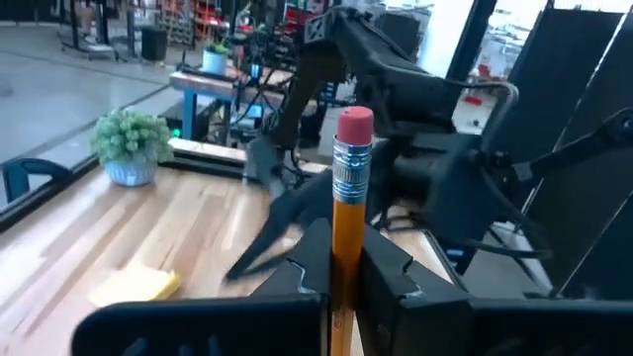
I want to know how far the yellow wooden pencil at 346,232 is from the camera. I'd estimate 0.08 meters.
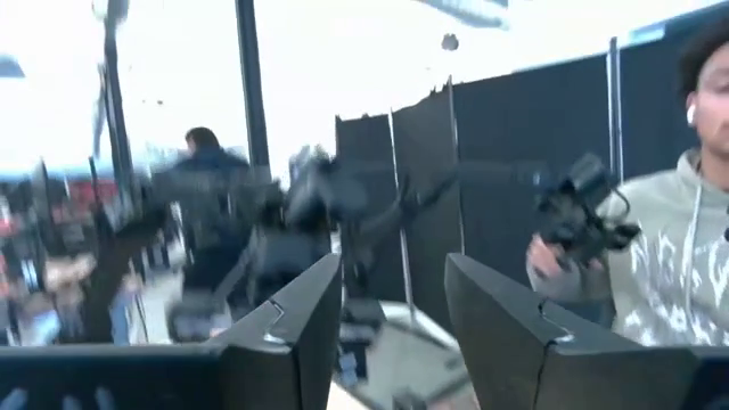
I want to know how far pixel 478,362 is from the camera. I'd estimate 0.08 meters.
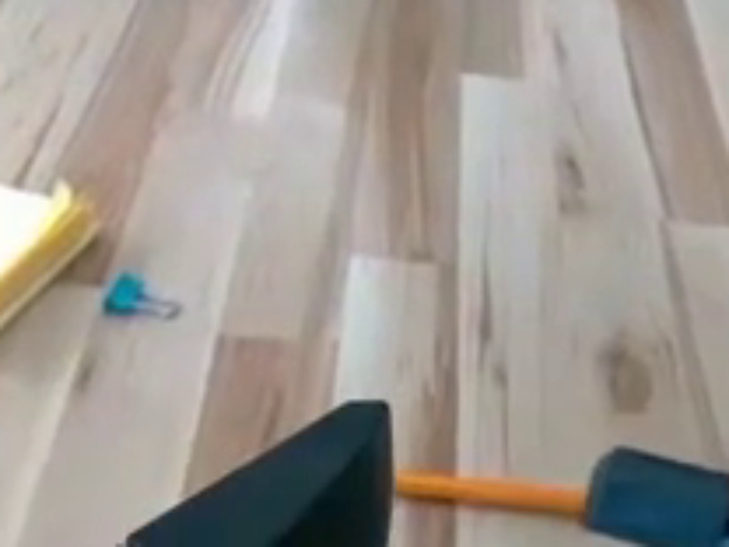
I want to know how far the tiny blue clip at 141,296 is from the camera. I'd estimate 0.45 meters.
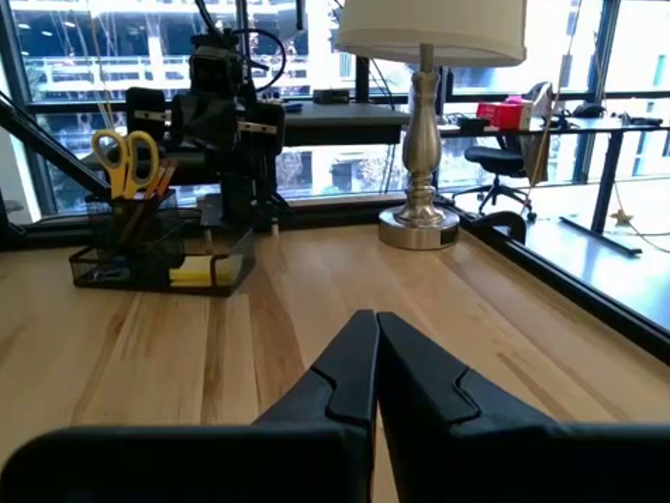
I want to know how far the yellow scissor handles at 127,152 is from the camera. I'd estimate 0.55 meters.
